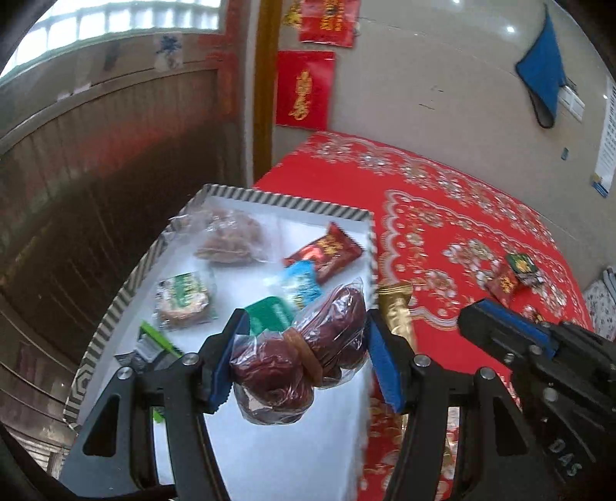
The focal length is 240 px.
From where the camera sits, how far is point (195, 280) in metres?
0.201

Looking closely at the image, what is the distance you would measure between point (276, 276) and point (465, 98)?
2.343 ft

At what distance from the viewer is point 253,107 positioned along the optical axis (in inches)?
22.71

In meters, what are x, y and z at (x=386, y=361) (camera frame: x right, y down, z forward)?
(0.031, 0.041, 0.081)

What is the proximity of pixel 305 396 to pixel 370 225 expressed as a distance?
21.8 centimetres

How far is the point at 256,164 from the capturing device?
0.725 meters

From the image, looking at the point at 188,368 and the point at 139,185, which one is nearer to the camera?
the point at 188,368

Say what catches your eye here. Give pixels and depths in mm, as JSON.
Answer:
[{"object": "blue packet", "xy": [302, 283], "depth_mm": 206}, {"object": "red packet", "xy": [325, 251], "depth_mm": 241}]

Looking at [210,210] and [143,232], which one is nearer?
[210,210]

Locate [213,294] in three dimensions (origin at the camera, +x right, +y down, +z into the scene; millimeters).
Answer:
(-90, 39, 218)

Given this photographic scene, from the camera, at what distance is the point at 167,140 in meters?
0.378

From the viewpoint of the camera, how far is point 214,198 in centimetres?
30.2

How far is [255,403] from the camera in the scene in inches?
3.14

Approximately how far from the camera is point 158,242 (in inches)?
8.40

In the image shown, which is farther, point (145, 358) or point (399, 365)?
point (145, 358)

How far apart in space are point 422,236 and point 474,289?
11.4cm

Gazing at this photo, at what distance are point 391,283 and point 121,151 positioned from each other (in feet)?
1.500

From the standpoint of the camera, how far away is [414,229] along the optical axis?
0.334 metres
